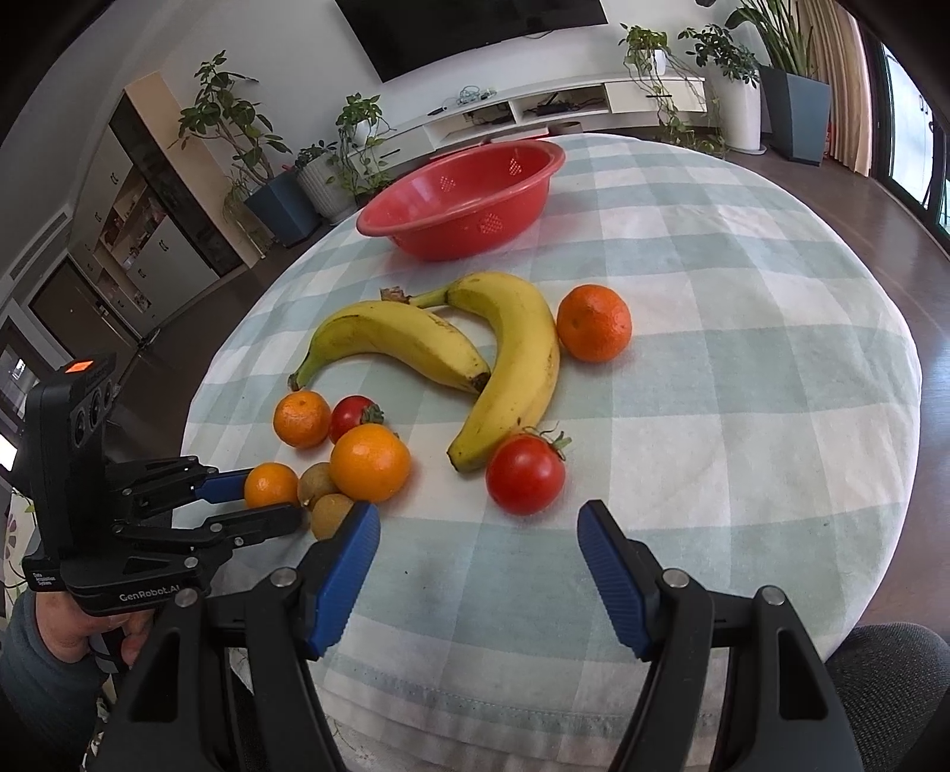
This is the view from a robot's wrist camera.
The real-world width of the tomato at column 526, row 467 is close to 3.0 cm.
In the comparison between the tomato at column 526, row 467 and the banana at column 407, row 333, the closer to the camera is the tomato.
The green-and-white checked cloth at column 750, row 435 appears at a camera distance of 12.6 cm.
